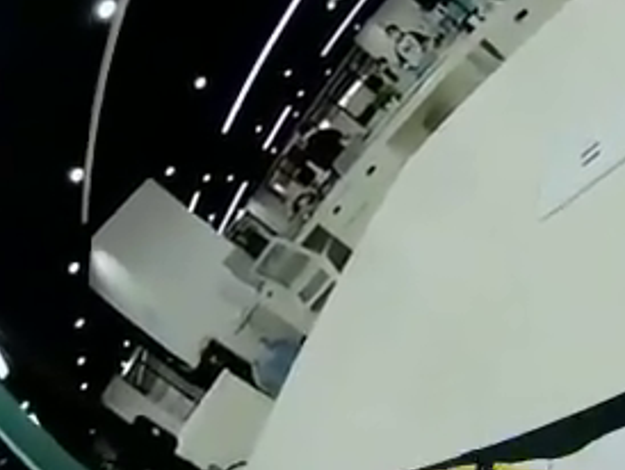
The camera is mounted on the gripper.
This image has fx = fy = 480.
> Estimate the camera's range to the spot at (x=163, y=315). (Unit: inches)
172.5
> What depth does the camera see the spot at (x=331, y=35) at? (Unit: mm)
5818
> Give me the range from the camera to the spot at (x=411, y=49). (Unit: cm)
496.7
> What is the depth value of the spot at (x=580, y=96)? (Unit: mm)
292
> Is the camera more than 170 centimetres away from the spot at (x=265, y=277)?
Yes.
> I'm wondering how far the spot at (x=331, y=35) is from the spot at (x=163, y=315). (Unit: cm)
386.6
